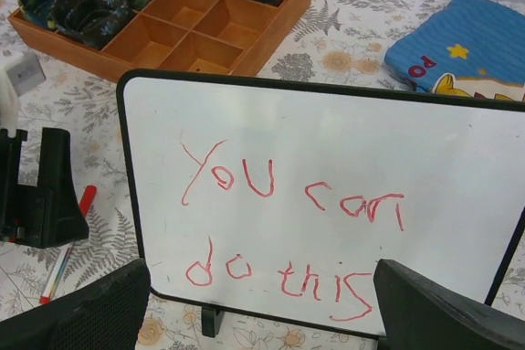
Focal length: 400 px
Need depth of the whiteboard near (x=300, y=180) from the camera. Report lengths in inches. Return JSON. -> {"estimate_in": 11.4}
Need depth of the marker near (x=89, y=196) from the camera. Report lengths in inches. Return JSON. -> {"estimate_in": 18.1}
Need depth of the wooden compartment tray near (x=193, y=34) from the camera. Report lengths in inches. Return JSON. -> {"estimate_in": 20.0}
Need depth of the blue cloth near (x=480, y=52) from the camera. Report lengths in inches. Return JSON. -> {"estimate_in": 19.6}
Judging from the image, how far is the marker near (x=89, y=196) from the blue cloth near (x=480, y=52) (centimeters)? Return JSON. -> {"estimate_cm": 51.5}
